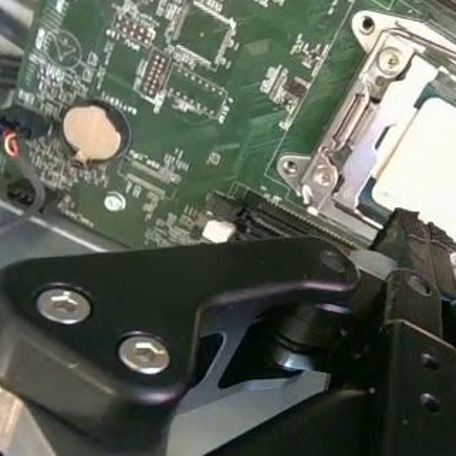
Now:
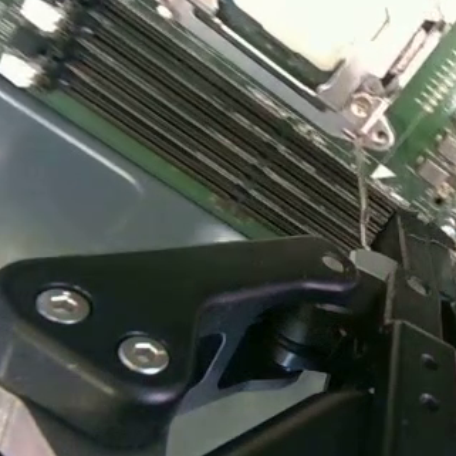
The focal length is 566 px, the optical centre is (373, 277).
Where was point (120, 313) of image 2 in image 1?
on the gripper
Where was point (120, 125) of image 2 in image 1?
hidden
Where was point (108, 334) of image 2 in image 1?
on the gripper
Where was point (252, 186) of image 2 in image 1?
hidden
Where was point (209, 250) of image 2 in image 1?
on the gripper
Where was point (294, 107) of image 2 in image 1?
hidden
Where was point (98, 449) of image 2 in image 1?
on the gripper
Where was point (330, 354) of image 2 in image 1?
on the gripper
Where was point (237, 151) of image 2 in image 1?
hidden
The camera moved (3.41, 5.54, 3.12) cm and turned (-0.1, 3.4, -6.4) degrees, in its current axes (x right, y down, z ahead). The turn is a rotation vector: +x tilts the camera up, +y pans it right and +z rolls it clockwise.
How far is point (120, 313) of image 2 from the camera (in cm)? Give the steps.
In image 1: it moves with the camera, so can't triangulate
Depth by eye: about 7.3 cm
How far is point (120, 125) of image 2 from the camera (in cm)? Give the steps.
In image 1: hidden, so can't triangulate
Depth by eye: about 19.8 cm
